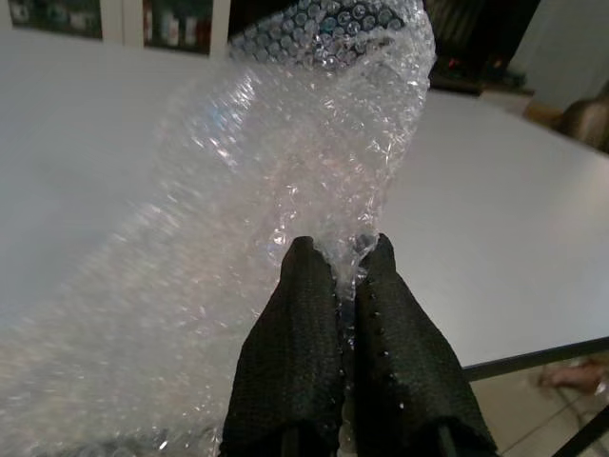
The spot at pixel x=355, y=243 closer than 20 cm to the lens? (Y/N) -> Y
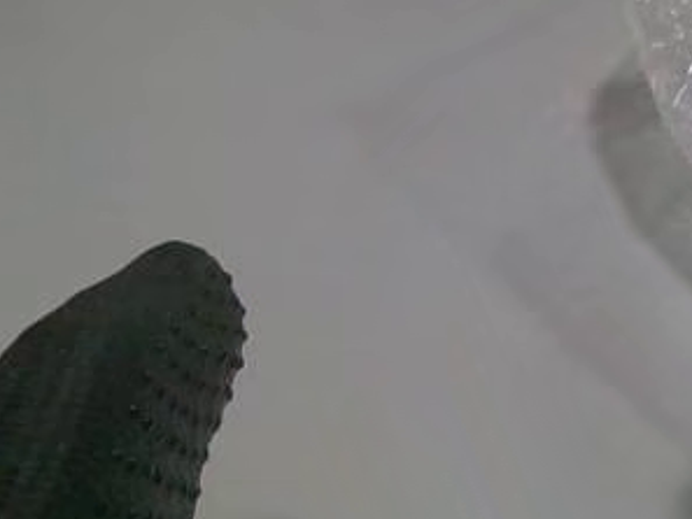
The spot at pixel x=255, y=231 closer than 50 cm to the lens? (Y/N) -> Y
